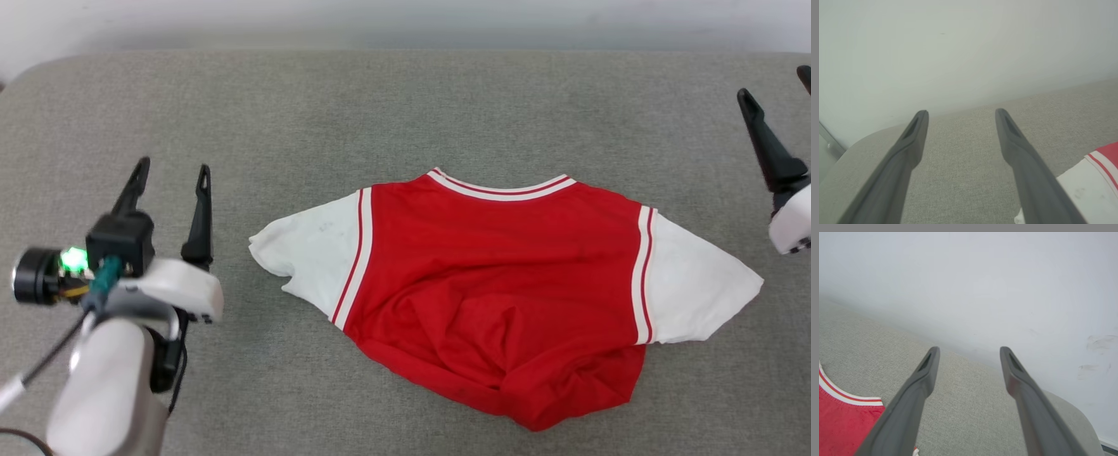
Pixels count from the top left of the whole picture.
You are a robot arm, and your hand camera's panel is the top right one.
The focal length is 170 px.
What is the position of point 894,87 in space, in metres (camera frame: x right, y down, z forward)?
(-0.245, -0.081, 0.555)

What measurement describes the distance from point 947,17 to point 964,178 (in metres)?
0.408

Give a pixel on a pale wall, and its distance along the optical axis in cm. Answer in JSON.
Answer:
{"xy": [956, 35], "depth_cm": 46.8}

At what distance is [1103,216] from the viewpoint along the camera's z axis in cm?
16.9

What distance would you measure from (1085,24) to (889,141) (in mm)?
610

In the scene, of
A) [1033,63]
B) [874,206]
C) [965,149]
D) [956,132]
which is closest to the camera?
[874,206]

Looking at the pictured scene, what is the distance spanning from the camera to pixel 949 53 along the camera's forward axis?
497 mm

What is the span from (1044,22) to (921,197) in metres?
0.510

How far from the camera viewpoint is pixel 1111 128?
252 millimetres

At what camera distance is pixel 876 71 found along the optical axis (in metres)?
0.523

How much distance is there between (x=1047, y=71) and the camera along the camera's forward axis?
1.751 feet

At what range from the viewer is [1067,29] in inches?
18.20

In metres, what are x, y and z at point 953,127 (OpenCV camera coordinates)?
(-0.033, 0.033, 0.360)

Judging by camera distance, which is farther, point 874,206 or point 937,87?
point 937,87

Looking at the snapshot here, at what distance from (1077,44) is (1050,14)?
5.06 inches

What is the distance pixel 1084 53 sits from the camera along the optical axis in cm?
50.2

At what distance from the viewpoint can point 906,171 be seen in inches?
3.04

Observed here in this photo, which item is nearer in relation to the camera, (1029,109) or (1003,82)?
(1029,109)
